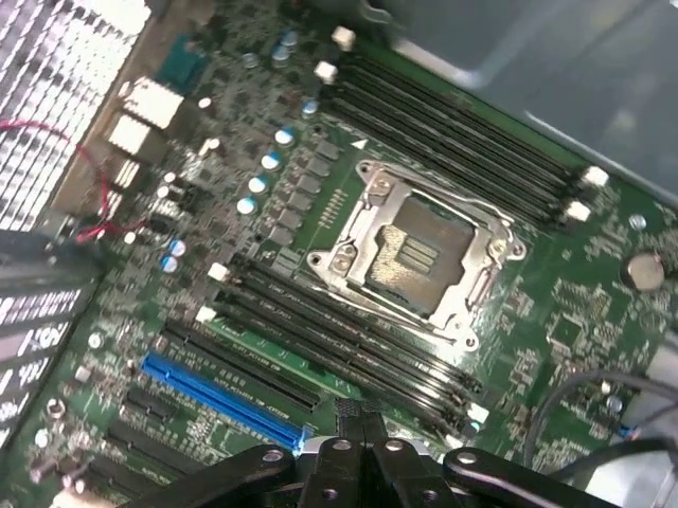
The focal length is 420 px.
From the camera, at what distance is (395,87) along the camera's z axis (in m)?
0.226

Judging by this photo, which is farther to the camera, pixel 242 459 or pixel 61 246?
pixel 61 246

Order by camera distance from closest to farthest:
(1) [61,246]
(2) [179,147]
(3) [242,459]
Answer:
(3) [242,459] → (1) [61,246] → (2) [179,147]

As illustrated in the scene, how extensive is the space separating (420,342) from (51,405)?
201mm

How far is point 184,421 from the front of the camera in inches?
8.82

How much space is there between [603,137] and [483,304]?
10.5 cm

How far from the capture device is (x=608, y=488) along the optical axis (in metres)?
0.233

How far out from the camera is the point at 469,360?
0.228 meters

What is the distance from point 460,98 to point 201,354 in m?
0.195

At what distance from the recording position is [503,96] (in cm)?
22.1

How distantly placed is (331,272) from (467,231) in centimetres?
7.7

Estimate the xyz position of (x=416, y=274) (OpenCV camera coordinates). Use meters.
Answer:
(0.042, 0.008, 0.225)

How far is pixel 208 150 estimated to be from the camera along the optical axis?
22.5 centimetres

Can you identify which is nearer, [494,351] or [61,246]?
[61,246]

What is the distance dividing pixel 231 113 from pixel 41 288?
0.125 metres

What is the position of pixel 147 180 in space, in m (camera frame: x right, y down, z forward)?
(-0.103, -0.042, 0.224)

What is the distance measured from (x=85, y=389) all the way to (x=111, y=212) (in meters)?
0.098

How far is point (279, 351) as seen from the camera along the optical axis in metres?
0.207

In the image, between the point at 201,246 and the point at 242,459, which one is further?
the point at 201,246

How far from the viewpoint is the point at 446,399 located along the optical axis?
0.734 ft

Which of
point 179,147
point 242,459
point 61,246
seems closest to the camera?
point 242,459

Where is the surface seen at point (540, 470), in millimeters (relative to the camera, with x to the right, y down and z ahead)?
(112, 117, 228)

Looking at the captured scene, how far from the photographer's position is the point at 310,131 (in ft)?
0.746
